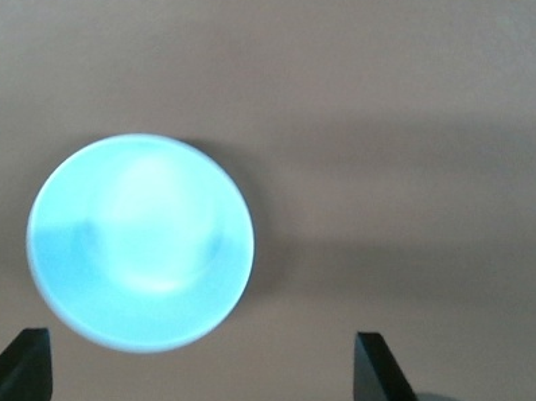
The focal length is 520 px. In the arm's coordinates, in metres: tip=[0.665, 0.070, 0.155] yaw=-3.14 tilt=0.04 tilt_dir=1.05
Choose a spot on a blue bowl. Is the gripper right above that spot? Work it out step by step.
Blue bowl: pixel (140, 232)
Where the gripper would land: (225, 223)
Offset right in the picture ≈ -0.051 m
Offset up in the picture ≈ -0.009 m
Picture right, in the arm's axes = (cos(yaw), sin(yaw)) = (cos(-3.14), sin(-3.14)) = (-1.000, -0.002)
Picture up, in the arm's axes = (-sin(yaw), cos(yaw)) = (0.002, -1.000)
Move = offset right × picture right + offset up × picture up = -0.051 × (-1.000, -0.002) + (-0.009) × (0.002, -1.000) = (0.051, 0.009) m
New position = tip + move = (0.665, 0.070) + (0.051, 0.009) = (0.716, 0.079) m
Length of the move = √(0.051² + 0.009²) = 0.052 m
Lined up (within 0.02 m)? 0.052 ≥ 0.02, so no
